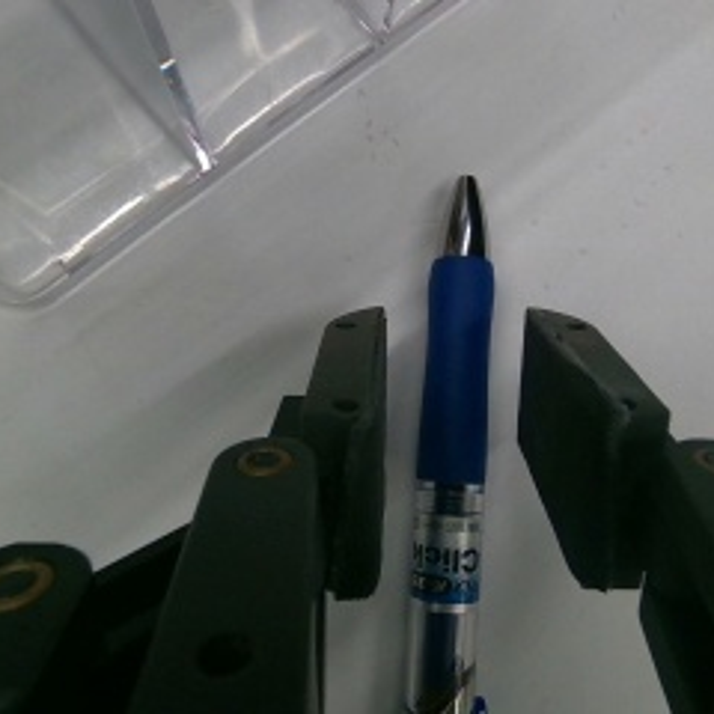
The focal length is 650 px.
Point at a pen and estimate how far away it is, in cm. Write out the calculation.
Location: (450, 415)
Endpoints: (420, 444), (486, 445)
Size in pixels = √((486 − 420)² + (445 − 444)²) = 66 px
True size ≈ 1.1 cm
Depth = focal length × true size / size in pixels = 650 × 1.1 / 66 = 10.8 cm
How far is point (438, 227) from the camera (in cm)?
12.1
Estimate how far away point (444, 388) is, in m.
0.108
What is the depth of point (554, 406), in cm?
8.9
